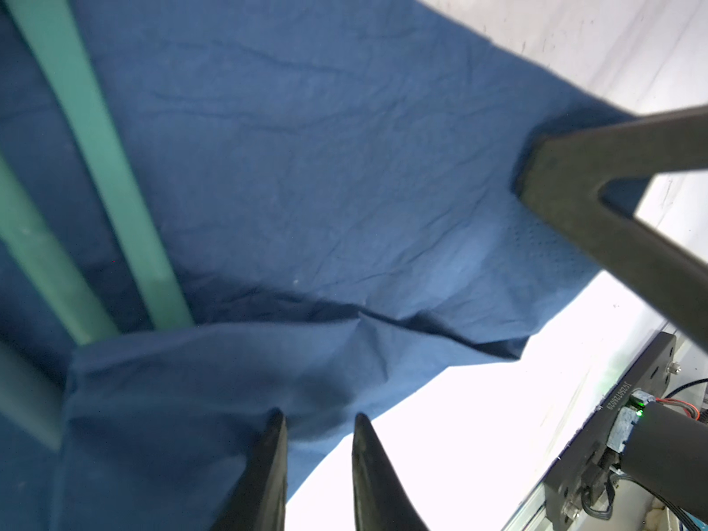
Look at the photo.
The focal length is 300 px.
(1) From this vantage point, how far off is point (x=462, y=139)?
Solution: approx. 8.4 centimeters
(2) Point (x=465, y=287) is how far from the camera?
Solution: approx. 10.4 centimeters
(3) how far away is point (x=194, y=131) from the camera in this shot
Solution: approx. 5.9 centimeters
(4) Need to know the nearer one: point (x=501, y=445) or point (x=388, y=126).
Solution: point (x=388, y=126)
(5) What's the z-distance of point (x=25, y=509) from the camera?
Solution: approx. 5.8 centimeters
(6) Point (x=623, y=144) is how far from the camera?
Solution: approx. 6.9 centimeters
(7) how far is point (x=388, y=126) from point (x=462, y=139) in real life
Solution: approx. 2.1 centimeters
